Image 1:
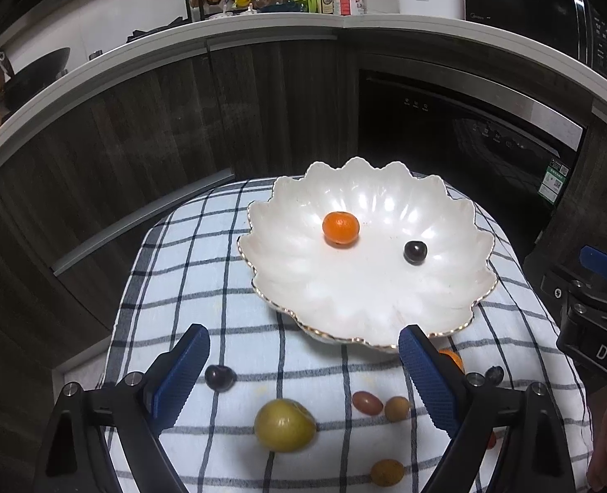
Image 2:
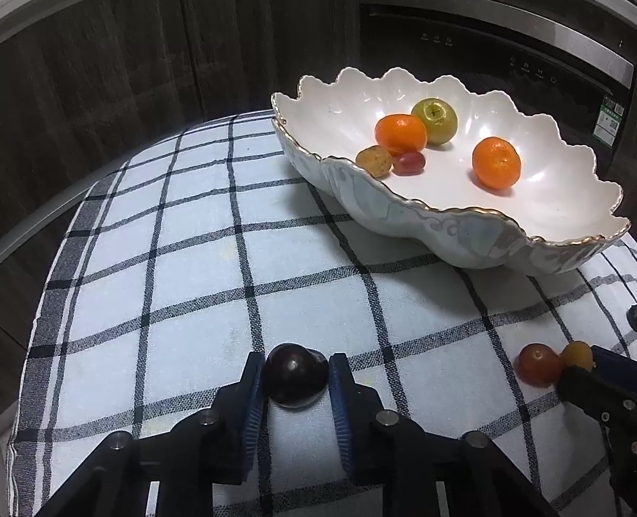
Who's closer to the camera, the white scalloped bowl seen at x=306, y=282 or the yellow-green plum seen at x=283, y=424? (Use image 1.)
the yellow-green plum
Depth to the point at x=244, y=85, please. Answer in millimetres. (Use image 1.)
about 506 millimetres
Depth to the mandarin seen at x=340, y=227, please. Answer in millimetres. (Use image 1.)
about 304 millimetres
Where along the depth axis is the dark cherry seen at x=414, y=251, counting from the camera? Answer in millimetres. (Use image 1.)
about 286 millimetres
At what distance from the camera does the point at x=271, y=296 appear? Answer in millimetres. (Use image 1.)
about 219 millimetres
